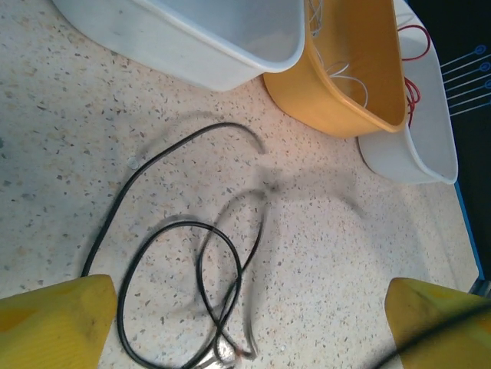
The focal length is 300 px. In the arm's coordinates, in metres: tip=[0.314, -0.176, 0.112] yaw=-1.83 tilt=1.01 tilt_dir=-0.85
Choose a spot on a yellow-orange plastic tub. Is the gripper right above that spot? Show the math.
Yellow-orange plastic tub: pixel (322, 108)
Spot straight below the gripper: (131, 287)
Gap right in the image ~ 0.126 m
Gap up in the image ~ 0.143 m
Image right, in the arm's axes = (cos(yaw), sin(yaw)) = (cos(-1.83), sin(-1.83)) = (-0.256, -0.967)
Image up, in the arm's axes = (-sin(yaw), cos(yaw)) = (0.967, -0.256)
Move = gap right * image right + gap up * image up = 0.126 * (-0.256, -0.967) + 0.143 * (0.967, -0.256) = (0.106, -0.158) m
Goal = tip + move = (0.314, -0.176) + (0.106, -0.158) = (0.420, -0.334) m
Distance to move = sqrt(0.106**2 + (-0.158)**2) = 0.190 m
Lined up (within 0.02 m)? 0.190 >= 0.02, so no
